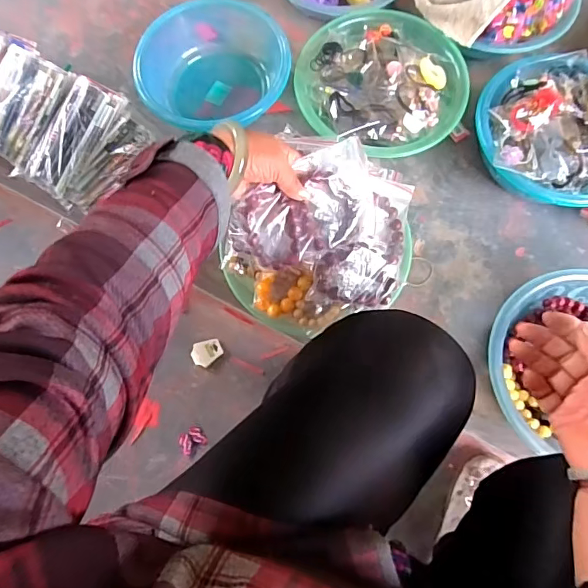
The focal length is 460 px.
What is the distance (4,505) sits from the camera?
0.553 feet

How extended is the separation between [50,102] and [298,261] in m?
0.43

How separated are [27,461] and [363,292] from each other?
0.41 meters

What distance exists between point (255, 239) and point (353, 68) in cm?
33.4

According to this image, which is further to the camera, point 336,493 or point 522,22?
point 522,22

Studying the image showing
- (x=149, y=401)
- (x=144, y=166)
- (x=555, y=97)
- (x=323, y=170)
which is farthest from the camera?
(x=149, y=401)

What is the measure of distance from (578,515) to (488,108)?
0.50 metres

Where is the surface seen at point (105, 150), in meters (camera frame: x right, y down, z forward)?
(-0.265, -0.202, 0.608)

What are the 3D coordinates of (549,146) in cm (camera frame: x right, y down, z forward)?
(33.0, -19.4, 60.9)

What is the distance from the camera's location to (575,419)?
0.38m

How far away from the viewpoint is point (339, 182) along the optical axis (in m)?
0.49

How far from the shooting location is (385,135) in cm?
64.6

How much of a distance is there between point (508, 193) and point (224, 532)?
0.59 metres

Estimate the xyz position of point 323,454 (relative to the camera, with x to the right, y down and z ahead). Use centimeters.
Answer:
(2.2, 12.5, 37.9)

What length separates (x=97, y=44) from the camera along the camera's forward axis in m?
0.71

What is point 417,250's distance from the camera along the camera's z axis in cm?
66.2

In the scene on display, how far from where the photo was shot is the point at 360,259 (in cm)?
53.1

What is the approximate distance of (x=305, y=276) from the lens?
547mm

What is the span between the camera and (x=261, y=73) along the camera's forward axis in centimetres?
68.6

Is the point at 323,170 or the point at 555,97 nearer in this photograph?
the point at 323,170

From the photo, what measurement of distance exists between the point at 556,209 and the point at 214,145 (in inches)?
21.07

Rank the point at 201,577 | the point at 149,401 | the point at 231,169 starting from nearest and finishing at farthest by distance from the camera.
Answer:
the point at 201,577, the point at 231,169, the point at 149,401

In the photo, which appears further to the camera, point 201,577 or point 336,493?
point 336,493
